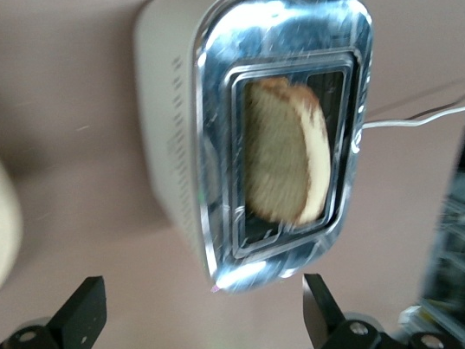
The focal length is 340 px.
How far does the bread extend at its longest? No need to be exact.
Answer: 10cm
